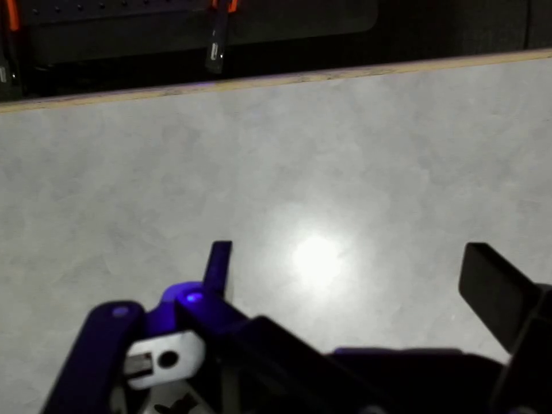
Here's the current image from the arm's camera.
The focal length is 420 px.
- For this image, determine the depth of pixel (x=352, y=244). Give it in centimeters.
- 56.8 centimeters.
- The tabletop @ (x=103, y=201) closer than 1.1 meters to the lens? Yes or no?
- Yes.
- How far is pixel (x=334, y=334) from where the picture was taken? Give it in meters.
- 0.603 meters.
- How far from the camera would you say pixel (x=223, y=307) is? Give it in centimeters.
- 11.0 centimeters.
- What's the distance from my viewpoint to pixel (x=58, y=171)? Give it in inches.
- 20.3 inches.
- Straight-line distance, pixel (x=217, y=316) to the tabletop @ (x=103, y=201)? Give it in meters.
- 0.470 meters.
